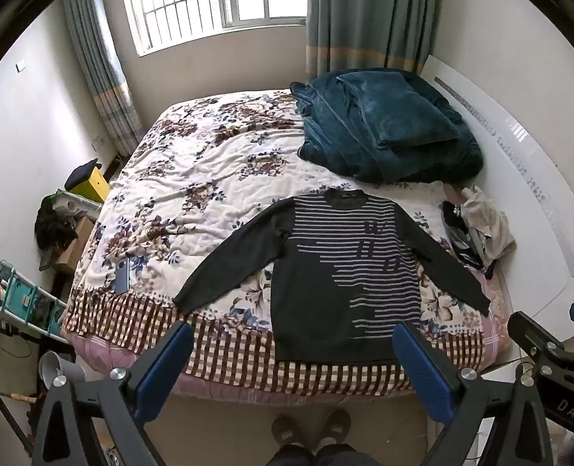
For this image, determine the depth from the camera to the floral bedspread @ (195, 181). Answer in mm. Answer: 931
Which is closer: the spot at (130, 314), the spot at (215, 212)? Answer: spot at (130, 314)
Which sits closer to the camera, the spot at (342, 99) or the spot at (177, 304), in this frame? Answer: spot at (177, 304)
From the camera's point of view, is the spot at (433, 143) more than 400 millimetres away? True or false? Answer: true
